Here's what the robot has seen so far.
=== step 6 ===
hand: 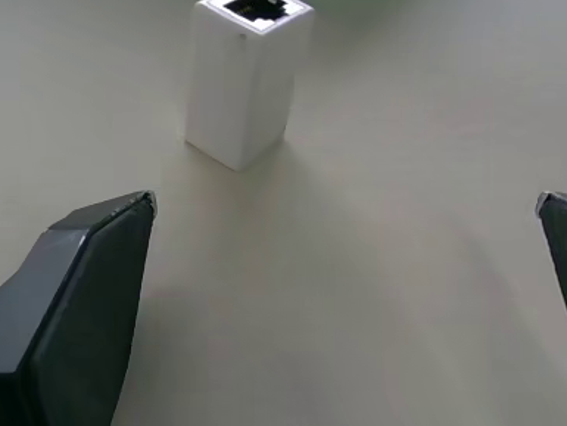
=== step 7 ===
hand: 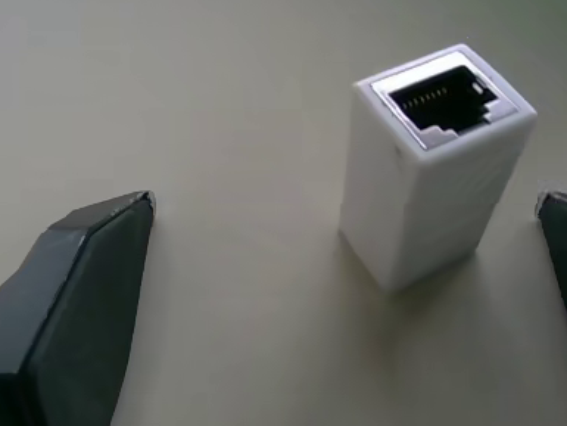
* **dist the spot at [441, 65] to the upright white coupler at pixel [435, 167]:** 1.9 cm
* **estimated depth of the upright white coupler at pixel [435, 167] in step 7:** 7.5 cm
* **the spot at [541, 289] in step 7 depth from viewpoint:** 10.0 cm
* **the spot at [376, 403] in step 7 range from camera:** 8.9 cm
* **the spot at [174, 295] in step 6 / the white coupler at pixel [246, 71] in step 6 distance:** 4.5 cm
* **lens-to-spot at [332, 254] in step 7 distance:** 10.3 cm
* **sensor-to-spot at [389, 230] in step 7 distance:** 8.7 cm
